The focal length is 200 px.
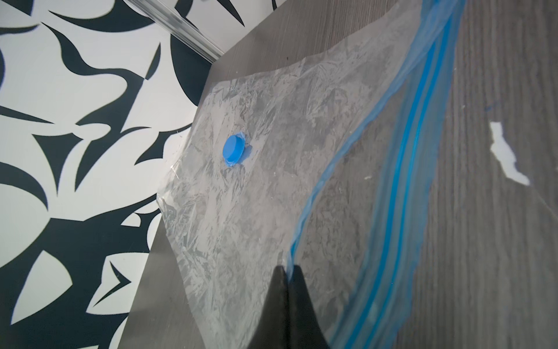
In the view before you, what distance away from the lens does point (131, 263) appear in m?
0.470

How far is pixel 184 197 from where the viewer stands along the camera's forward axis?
39.4 cm

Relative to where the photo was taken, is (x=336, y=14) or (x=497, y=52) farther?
(x=336, y=14)

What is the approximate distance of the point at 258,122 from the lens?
0.905ft

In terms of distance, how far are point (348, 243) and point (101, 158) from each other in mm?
553

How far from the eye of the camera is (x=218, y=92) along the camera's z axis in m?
0.437

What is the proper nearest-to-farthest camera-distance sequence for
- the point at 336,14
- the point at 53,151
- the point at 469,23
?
1. the point at 469,23
2. the point at 336,14
3. the point at 53,151

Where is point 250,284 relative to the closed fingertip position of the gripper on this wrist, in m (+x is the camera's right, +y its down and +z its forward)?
(-0.034, 0.060, 0.103)

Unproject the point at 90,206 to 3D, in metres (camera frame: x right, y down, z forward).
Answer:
(-0.425, 0.079, 0.427)

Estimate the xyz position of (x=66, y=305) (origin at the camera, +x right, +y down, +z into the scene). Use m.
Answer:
(-0.445, 0.263, 0.398)

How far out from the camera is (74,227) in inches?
16.16

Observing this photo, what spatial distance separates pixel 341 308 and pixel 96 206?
54.7 cm

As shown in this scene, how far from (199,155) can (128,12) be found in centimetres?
38.0

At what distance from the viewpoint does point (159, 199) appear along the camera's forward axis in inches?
19.47

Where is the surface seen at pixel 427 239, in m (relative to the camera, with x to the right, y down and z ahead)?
(0.083, 0.039, 0.113)

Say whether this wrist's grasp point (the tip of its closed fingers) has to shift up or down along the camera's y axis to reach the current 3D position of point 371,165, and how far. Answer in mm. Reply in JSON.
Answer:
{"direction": "up", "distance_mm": 52}

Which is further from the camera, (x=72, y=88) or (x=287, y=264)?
(x=72, y=88)

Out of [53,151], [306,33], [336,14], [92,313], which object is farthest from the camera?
[92,313]

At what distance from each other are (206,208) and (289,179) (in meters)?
0.174

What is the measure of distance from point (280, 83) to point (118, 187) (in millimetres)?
458

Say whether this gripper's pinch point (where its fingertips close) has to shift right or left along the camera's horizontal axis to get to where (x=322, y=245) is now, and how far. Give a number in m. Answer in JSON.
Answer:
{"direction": "right", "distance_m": 0.031}

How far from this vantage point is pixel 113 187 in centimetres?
45.3

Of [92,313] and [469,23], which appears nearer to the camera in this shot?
[469,23]

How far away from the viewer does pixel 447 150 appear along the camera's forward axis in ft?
0.388

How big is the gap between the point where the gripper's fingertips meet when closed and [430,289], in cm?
8.0

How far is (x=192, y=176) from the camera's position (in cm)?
40.0

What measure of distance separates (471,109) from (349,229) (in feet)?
0.340
